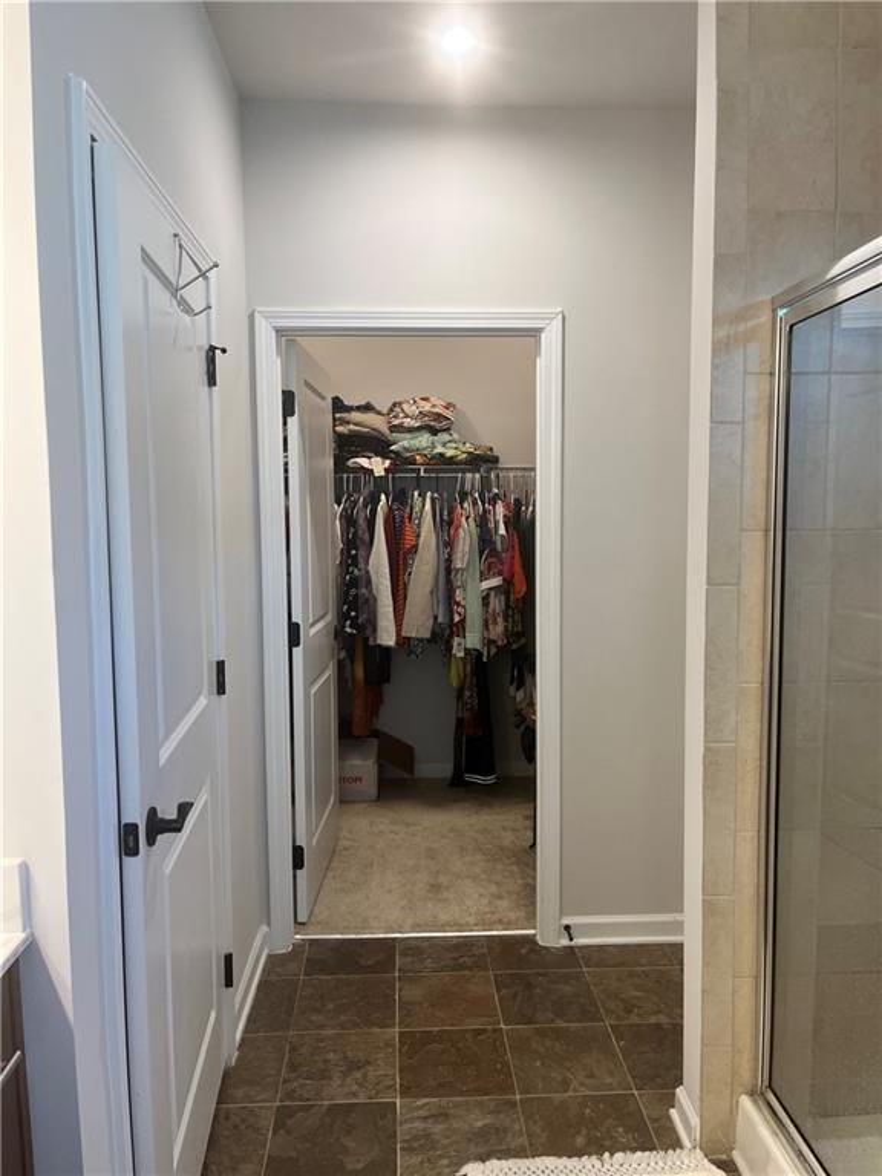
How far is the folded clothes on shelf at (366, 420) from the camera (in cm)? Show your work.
Opposite edges: (333, 417), (388, 424)
True span ≈ 28.4 cm
Span in the image = √((388 − 333)² + (424 − 417)²) = 55 px
Focal length ≈ 770 px
Distance from the camera = focal length × true span ÷ span in the image = 770 × 28.4 ÷ 55 = 397.6 cm
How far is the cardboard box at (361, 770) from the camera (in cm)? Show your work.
Opposite edges: (358, 739), (359, 803)
True span ≈ 33.4 cm
Span in the image = √((359 − 358)² + (803 − 739)²) = 64 px
Distance from the camera = focal length × true span ÷ span in the image = 770 × 33.4 ÷ 64 = 401.8 cm
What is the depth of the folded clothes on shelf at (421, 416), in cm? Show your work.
Opposite edges: (386, 413), (455, 414)
True span ≈ 35.9 cm
Span in the image = √((455 − 386)² + (414 − 413)²) = 69 px
Distance from the camera = focal length × true span ÷ span in the image = 770 × 35.9 ÷ 69 = 400.6 cm
